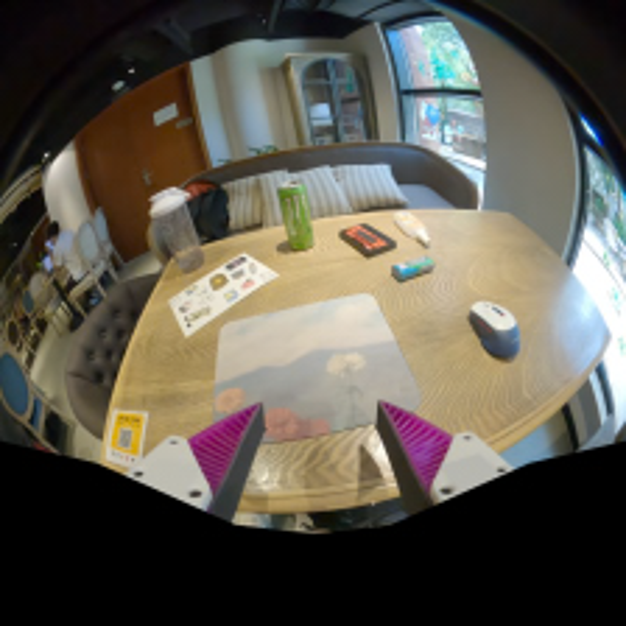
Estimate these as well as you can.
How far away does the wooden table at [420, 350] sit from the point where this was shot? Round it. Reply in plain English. The distance from the camera to the wooden table at [420, 350] is 31cm.
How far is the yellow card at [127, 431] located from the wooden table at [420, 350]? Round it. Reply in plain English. The estimated distance from the wooden table at [420, 350] to the yellow card at [127, 431] is 47cm.
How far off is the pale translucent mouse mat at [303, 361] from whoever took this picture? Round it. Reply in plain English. The depth of the pale translucent mouse mat at [303, 361] is 33cm.
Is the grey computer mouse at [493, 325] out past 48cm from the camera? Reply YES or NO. NO.
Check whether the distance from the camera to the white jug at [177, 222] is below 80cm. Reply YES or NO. YES.
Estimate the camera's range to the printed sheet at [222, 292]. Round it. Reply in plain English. From the lens, the printed sheet at [222, 292] is about 47cm away.
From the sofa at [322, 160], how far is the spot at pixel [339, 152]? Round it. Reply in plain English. The distance of the sofa at [322, 160] from the spot at pixel [339, 152] is about 12cm.
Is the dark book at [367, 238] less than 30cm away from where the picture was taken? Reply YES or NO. NO.
